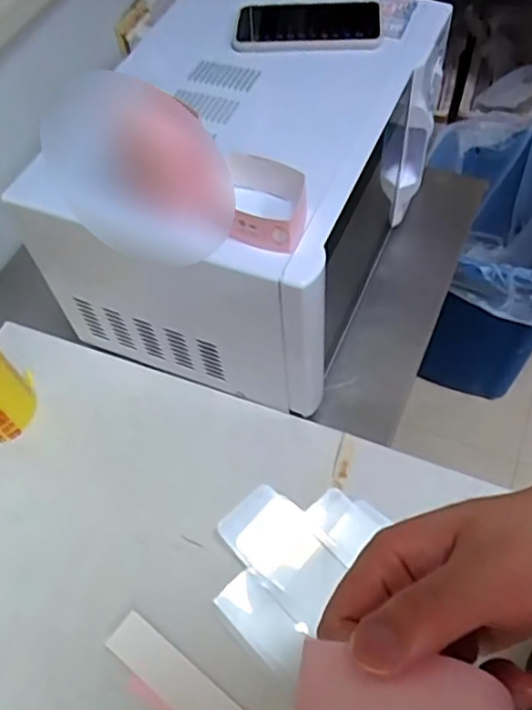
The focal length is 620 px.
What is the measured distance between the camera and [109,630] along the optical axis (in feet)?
1.985

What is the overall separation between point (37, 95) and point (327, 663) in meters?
0.880

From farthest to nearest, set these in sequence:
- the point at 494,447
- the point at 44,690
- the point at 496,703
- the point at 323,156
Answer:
the point at 494,447, the point at 323,156, the point at 44,690, the point at 496,703

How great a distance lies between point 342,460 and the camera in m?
0.688

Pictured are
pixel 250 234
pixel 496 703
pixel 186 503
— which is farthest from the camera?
pixel 186 503

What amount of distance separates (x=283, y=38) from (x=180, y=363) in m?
0.380

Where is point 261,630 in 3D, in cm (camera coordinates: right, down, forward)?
(-0.4, 26.0, 58.6)

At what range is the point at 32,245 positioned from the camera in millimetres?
645

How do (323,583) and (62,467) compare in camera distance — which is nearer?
(323,583)

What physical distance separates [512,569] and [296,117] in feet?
1.989

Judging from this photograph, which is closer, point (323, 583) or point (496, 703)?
point (496, 703)

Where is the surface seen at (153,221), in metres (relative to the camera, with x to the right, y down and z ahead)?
(-0.102, -0.120, 0.563)

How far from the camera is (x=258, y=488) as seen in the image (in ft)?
2.151

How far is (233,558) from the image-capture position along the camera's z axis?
0.637 metres

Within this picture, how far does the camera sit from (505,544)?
0.237 meters

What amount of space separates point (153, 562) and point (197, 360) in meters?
0.223

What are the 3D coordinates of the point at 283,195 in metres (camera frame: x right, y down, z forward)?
(0.016, -0.143, 0.561)

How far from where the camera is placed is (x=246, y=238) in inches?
20.95

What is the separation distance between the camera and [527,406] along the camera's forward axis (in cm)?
183.2

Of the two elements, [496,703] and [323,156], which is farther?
[323,156]

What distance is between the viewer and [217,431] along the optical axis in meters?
0.727

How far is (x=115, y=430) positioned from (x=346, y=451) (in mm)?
271

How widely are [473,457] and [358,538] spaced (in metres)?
1.357
